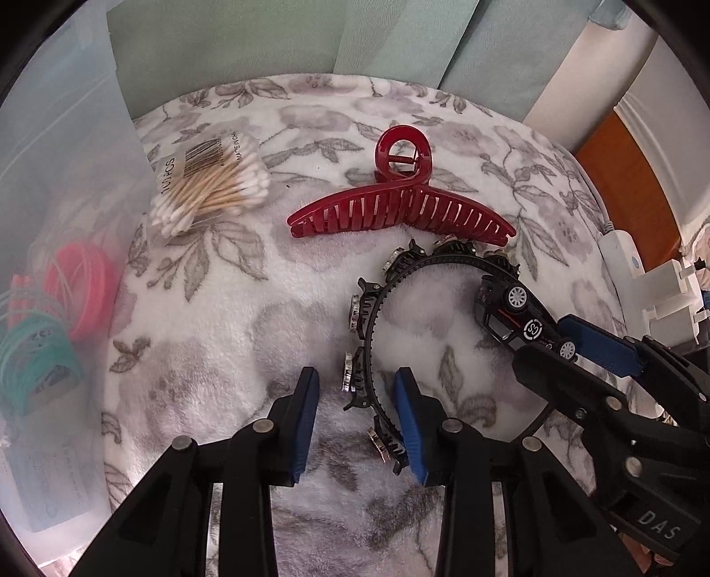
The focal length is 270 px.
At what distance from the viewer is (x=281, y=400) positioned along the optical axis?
9.9 centimetres

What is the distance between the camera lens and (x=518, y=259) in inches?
6.18

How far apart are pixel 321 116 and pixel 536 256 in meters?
0.20

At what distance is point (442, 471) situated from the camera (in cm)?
6.2

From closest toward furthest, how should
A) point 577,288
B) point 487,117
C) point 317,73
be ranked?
point 577,288, point 317,73, point 487,117

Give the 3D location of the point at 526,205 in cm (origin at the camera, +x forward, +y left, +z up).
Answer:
(17.9, -14.2, 8.1)

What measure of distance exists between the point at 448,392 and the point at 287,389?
0.08 metres

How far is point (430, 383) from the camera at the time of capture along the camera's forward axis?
0.410 ft

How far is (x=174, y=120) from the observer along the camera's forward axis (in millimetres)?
184

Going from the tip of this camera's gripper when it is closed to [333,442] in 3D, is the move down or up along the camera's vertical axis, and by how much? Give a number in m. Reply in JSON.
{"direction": "down", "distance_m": 0.028}

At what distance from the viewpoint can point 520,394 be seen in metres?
0.13

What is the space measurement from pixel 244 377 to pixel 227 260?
0.07 metres

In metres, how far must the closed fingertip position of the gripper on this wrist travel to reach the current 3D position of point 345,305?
0.03

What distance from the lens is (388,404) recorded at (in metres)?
0.12

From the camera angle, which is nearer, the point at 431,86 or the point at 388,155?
the point at 388,155

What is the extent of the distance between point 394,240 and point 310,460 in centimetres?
12.4

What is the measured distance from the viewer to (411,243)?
143 millimetres

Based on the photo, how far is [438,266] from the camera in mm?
148

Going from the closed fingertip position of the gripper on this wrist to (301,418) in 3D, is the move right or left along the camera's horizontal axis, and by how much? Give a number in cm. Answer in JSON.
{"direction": "left", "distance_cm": 1.8}

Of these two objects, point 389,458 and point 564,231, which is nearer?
point 389,458

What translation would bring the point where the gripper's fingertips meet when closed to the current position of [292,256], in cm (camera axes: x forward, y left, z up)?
(1.1, 3.3, 6.0)

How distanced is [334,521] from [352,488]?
2.0cm

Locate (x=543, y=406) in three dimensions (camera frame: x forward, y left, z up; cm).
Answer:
(12.5, -11.4, -6.1)

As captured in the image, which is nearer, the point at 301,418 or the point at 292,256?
the point at 301,418

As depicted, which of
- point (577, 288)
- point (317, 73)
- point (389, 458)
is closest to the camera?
point (389, 458)

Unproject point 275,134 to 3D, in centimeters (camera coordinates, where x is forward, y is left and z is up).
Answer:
(17.7, 6.1, 13.3)

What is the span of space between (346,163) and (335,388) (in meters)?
0.14
